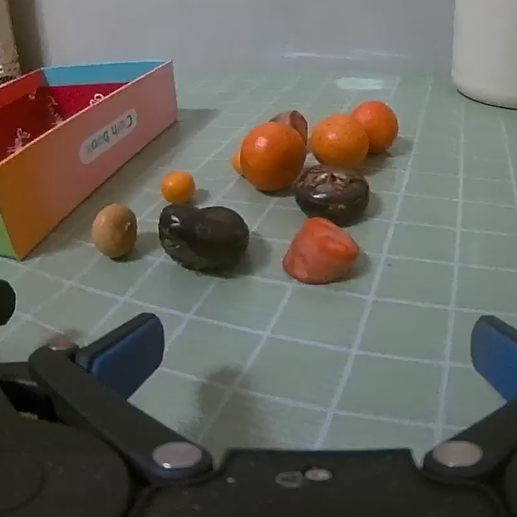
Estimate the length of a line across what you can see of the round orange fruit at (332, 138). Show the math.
Real size ~ 3.8 cm
Edges: (311, 136), (369, 144)
Size in pixels = sqrt((369 - 311)**2 + (144 - 136)**2) = 59 px
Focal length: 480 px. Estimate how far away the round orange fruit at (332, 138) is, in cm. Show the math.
Depth = focal length * real size / size in pixels = 480 * 3.8 / 59 = 30.9 cm
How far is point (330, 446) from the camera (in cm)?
14.2
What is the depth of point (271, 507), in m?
0.047
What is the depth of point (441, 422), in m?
0.147
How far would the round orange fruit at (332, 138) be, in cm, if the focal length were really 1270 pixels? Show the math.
Depth = focal length * real size / size in pixels = 1270 * 3.8 / 59 = 81.8 cm
